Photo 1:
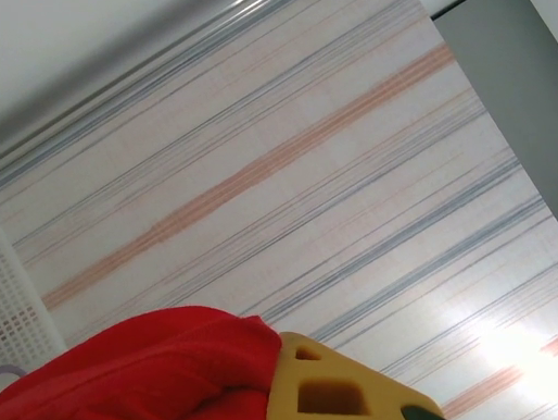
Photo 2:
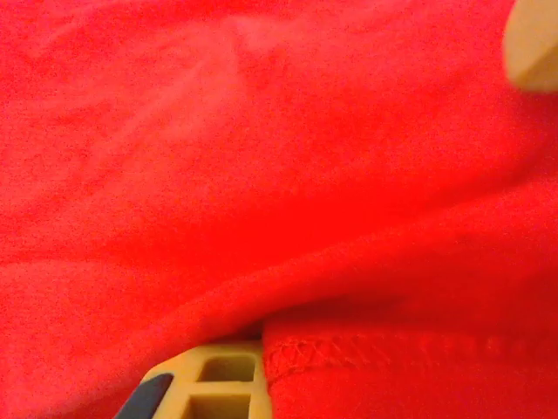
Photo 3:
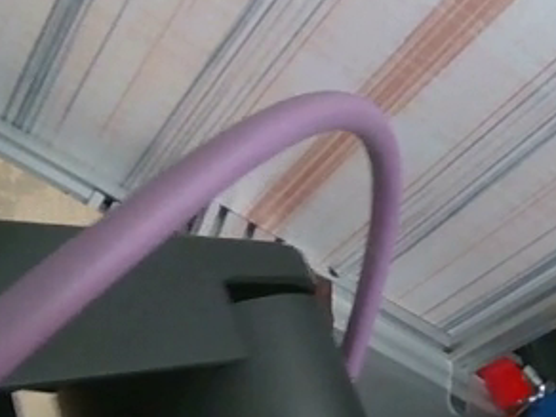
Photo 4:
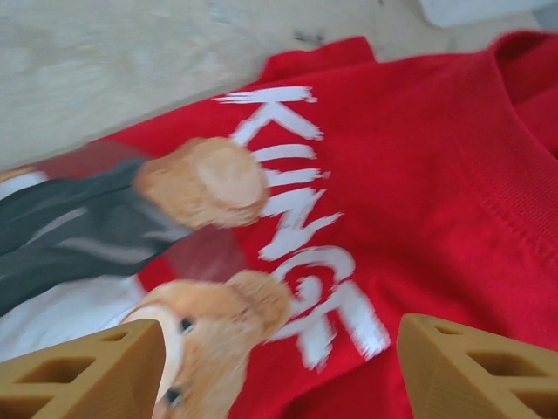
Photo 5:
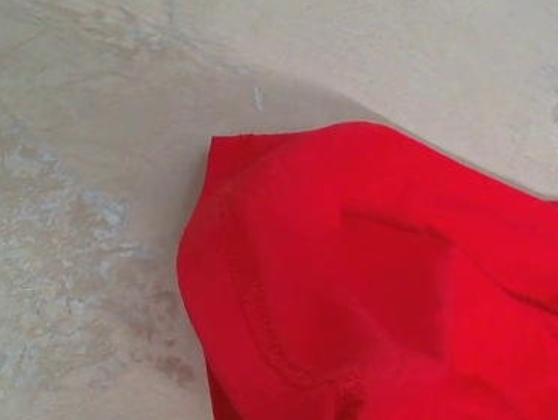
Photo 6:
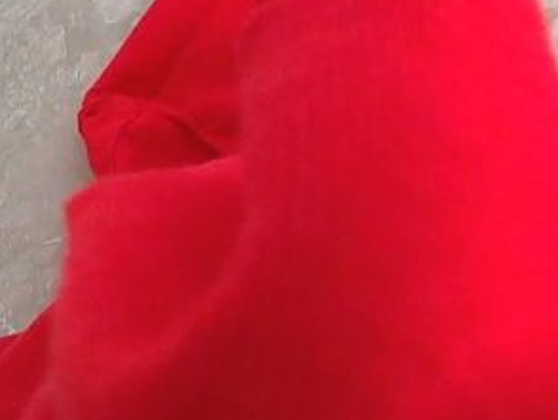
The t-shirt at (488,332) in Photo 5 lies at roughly 311 mm from the camera.
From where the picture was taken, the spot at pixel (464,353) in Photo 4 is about 69 mm away.
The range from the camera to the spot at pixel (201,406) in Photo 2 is 60 mm.
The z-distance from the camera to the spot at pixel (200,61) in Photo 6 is 332 mm.
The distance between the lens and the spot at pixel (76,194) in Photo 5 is 276 mm.
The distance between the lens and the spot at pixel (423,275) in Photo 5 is 302 mm.
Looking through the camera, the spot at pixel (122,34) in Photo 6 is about 333 mm away.
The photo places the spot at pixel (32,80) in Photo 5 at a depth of 285 mm.
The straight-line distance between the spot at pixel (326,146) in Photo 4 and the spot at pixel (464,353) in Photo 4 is 162 mm.
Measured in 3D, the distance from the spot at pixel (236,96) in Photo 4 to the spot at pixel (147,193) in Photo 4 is 85 mm.
